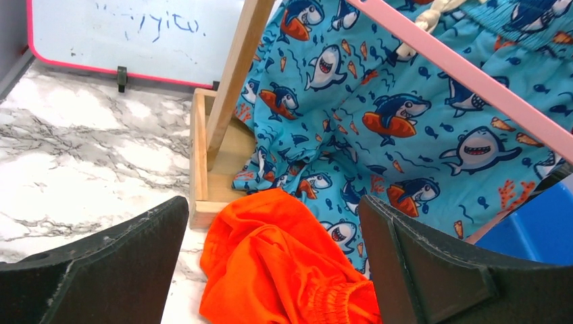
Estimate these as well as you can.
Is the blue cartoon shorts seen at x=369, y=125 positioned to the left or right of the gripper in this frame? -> right
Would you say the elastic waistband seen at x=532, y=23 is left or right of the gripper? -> right
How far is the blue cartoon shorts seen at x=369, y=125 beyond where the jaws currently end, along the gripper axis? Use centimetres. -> 20.5 centimetres
